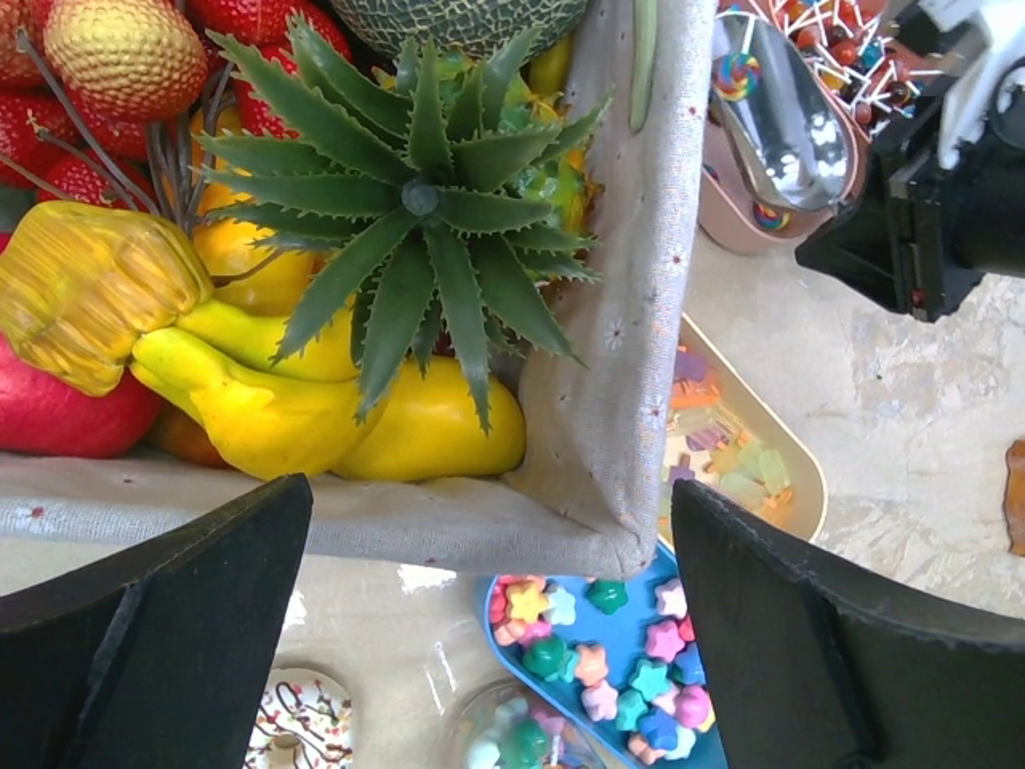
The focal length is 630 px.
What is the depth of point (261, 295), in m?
0.20
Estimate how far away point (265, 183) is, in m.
0.12
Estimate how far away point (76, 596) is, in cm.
7.8
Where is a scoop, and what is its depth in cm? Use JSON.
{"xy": [780, 124], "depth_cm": 34.3}
